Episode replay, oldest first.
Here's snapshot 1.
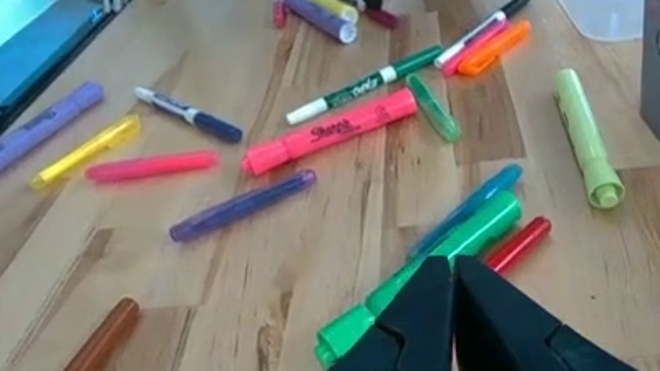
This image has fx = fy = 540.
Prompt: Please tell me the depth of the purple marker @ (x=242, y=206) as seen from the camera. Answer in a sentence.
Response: It's roughly 32.6 cm from the lens.

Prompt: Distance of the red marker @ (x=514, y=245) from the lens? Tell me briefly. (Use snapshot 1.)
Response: Somewhere near 25.3 cm.

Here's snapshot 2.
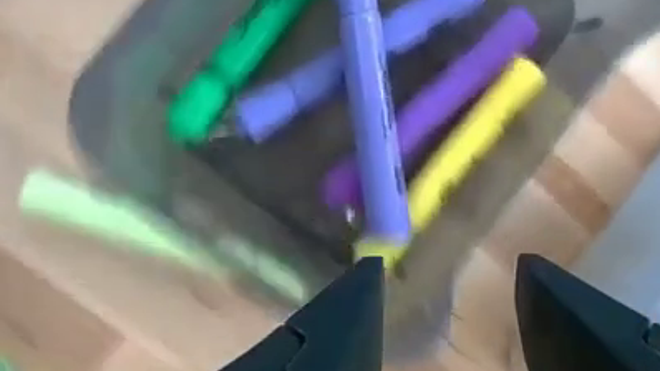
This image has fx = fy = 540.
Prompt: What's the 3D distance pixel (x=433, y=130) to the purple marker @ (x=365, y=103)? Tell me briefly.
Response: Around 4.0 cm, point to point.

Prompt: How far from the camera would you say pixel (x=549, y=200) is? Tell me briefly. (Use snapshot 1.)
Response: About 28.2 cm from the camera.

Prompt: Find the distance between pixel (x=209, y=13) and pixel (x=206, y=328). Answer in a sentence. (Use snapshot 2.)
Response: The distance is about 13.7 cm.

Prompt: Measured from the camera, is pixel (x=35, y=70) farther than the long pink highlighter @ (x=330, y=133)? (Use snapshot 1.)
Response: yes

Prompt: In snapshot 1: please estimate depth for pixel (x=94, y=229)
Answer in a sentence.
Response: I'd say 35.0 cm.

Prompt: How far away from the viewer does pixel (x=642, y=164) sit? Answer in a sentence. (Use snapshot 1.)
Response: Its depth is about 28.5 cm.

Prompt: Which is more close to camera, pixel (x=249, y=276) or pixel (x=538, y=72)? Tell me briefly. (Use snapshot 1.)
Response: Looks like pixel (x=249, y=276).

